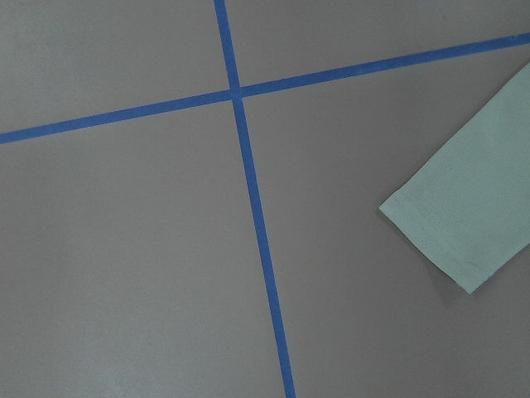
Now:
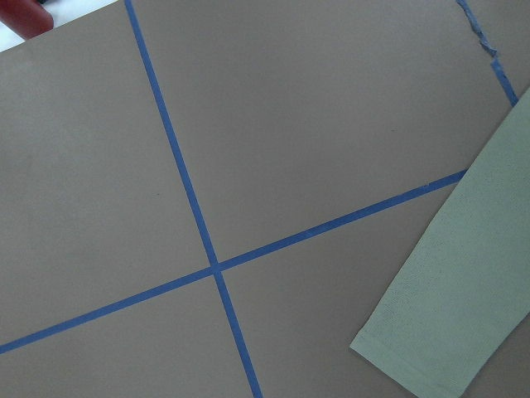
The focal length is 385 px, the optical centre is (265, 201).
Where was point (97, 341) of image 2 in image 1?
[77, 156]
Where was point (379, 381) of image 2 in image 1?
[403, 250]
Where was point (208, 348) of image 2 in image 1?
[214, 185]
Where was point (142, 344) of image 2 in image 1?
[133, 168]
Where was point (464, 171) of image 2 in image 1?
out of view
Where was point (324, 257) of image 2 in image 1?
[371, 102]
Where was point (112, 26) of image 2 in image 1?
out of view
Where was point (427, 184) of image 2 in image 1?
[516, 35]
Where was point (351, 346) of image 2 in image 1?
[381, 208]
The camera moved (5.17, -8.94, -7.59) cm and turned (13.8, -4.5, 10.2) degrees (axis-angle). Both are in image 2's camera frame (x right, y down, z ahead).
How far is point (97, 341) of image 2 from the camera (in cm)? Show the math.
Same point in image 1: (77, 156)
Lens distortion: small
Corrected for the turn = (77, 156) rotated by (-13.8, 4.5, -10.2) degrees = (115, 279)
Parallax in y = 279 - 341 = -62 px
Pixels from centre = 279 - 201 = 78 px
Depth = (focal length × move down - pixels from centre × move ahead) / parallax = (385 × (-8.94) - 78 × (-7.59)) / (-62) = (-3441.9 - (-592.02)) / (-62) = -2849.88 / (-62) = 46.0 cm
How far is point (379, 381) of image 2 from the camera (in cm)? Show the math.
Same point in image 1: (403, 250)
Lens distortion: small
Corrected for the turn = (403, 250) rotated by (-13.8, 4.5, -10.2) degrees = (463, 321)
Parallax in x = 463 - 379 = 84 px
Pixels from centre = 463 - 265 = 198 px
Depth = (focal length × move right - pixels from centre × move ahead) / parallax = (385 × 5.17 - 198 × (-7.59)) / 84 = (1990.45 - (-1502.82)) / 84 = 3493.27 / 84 = 41.6 cm
